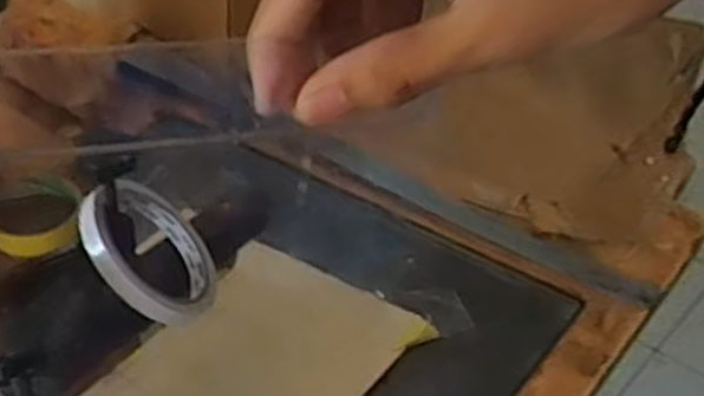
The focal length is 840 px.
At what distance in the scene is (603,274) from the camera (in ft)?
2.241

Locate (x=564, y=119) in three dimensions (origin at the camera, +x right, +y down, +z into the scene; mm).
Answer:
(177, -66, 803)

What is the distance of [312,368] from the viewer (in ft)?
1.854

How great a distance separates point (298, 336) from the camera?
1.920ft

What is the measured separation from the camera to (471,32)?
243mm

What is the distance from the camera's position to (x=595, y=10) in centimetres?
24.7

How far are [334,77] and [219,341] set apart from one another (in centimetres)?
36.4

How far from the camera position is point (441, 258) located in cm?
66.1

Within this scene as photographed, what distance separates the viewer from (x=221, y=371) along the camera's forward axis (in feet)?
1.842

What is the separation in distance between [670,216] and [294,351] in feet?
1.098

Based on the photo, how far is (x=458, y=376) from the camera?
58.2 cm

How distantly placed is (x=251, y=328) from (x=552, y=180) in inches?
12.27

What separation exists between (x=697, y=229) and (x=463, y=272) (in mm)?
198

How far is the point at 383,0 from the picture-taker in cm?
29.3

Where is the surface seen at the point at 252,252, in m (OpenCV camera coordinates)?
(-0.078, 0.042, 0.647)

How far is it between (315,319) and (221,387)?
8.6cm

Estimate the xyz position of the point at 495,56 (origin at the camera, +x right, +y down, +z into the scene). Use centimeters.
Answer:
(3.7, -3.8, 24.6)
